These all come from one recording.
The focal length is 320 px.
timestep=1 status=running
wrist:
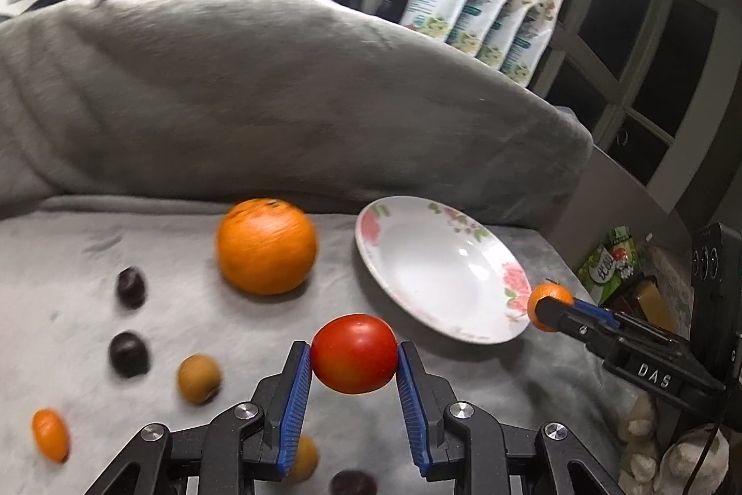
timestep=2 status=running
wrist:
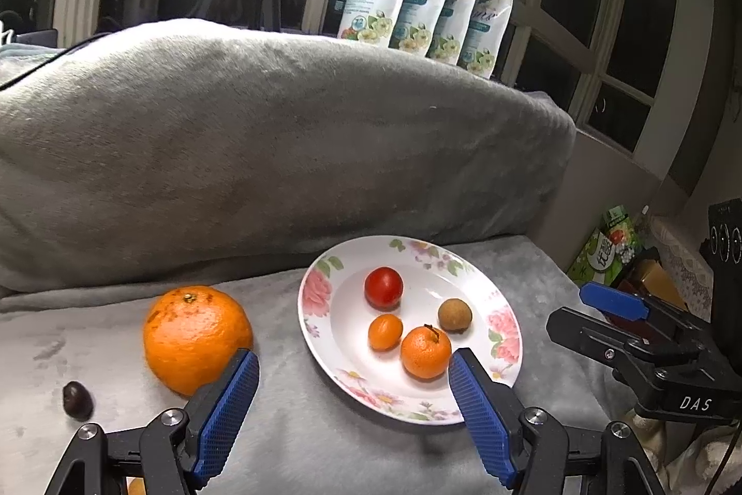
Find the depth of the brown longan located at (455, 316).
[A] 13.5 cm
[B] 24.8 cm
B
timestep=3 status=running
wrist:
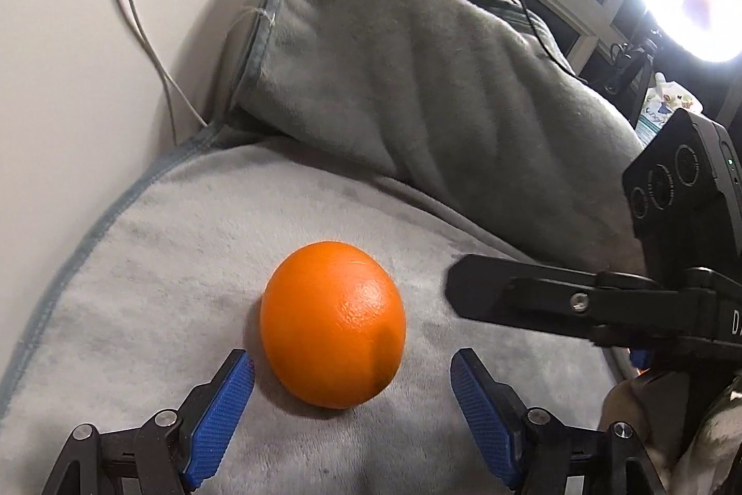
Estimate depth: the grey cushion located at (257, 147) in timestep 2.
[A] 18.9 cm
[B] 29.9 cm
A
